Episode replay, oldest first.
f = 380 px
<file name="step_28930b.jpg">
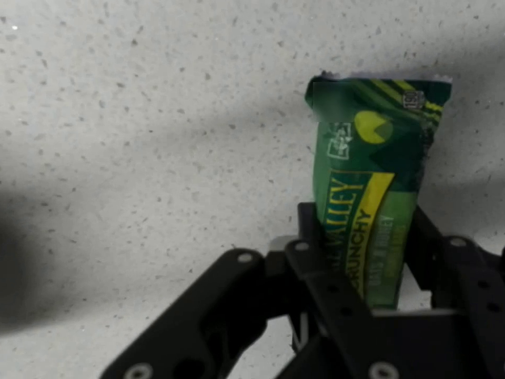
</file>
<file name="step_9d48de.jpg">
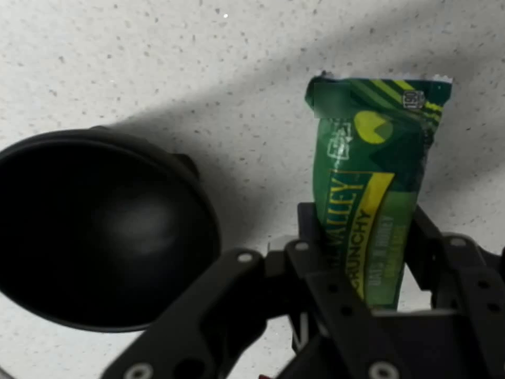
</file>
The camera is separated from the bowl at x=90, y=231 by 248 mm.
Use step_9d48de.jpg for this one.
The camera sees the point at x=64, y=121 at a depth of 236 mm.
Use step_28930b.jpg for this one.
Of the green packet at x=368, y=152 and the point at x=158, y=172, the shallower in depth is the green packet at x=368, y=152.
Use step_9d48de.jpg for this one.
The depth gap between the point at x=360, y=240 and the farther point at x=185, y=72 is 79 mm.
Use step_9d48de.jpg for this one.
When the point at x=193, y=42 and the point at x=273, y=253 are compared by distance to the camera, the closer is the point at x=273, y=253.
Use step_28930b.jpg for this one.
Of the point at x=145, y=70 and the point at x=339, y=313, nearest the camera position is the point at x=339, y=313.
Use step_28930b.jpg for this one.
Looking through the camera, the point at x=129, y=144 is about 192 mm away.
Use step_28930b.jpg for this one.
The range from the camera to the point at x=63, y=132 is 190 mm.
